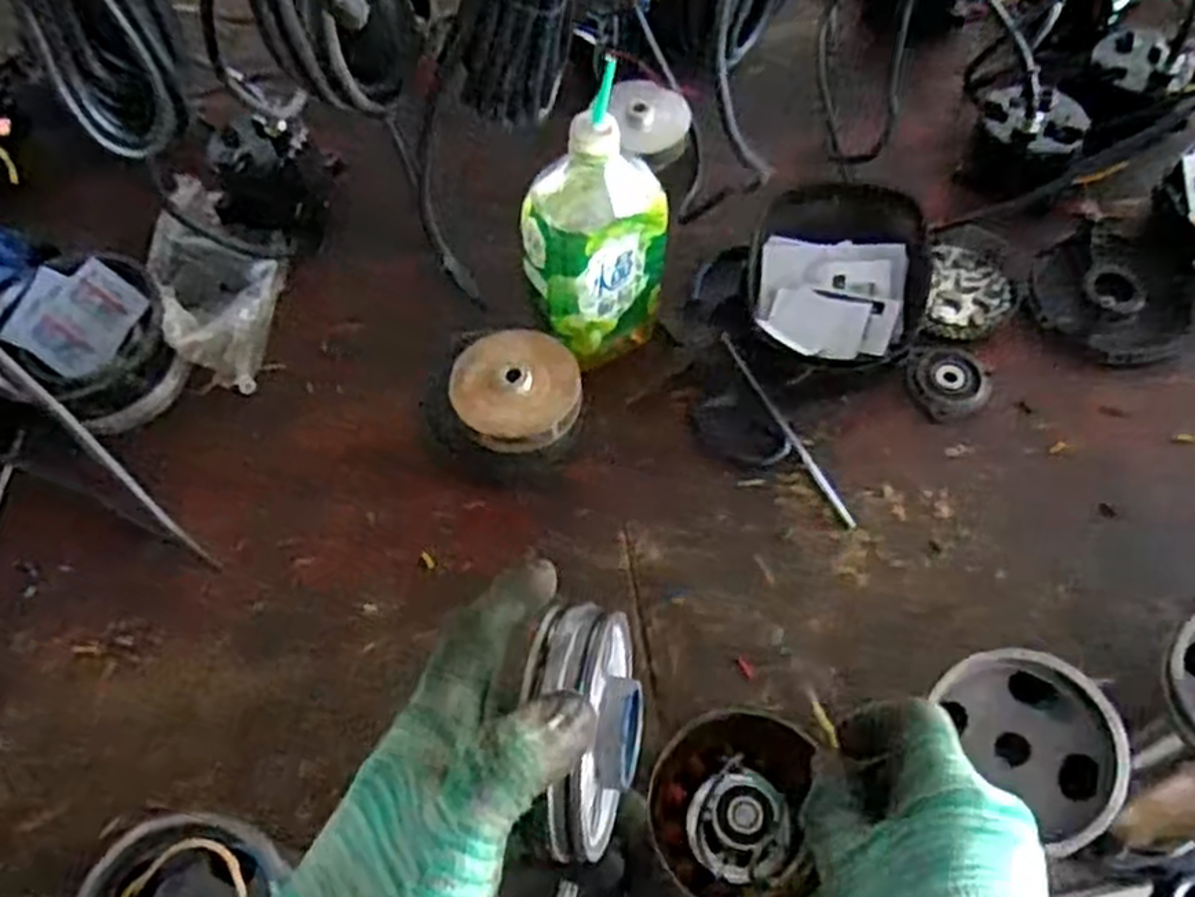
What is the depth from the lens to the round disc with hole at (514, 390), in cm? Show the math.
Edges: (446, 390), (583, 390)
Actual size across the view ≈ 9.6 cm
Apparent size = 583 - 446 = 137 px
Focal length ≈ 960 px
Depth = focal length · actual size / apparent size = 960 · 9.6 / 137 = 67.3 cm
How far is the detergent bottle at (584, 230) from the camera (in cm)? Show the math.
Edges: (612, 56), (584, 368)
Actual size across the view ≈ 22.3 cm
Apparent size = √((612 - 584)² + (368 - 56)²) = 313 px
Depth = focal length · actual size / apparent size = 960 · 22.3 / 313 = 68.4 cm
